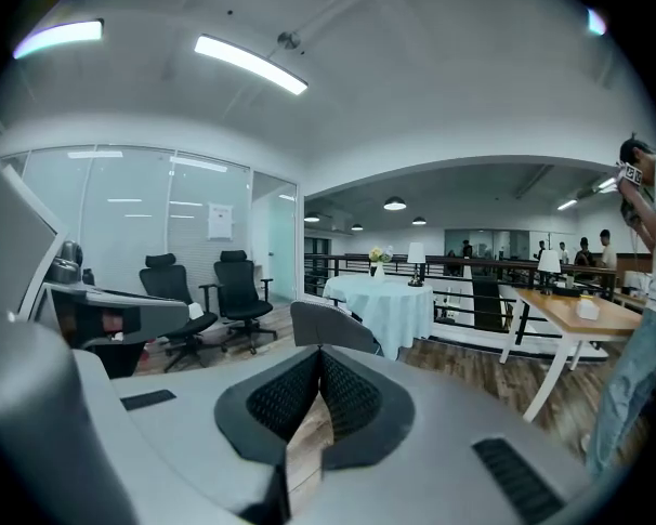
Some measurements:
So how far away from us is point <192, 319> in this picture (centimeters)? ~117.6 cm
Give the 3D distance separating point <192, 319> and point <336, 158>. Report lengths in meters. ~3.006 m
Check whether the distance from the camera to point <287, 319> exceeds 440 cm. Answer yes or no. no
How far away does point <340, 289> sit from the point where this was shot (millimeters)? ~1272 mm
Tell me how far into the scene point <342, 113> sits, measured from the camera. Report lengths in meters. ~2.321 m
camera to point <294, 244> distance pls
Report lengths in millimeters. ~2961 mm
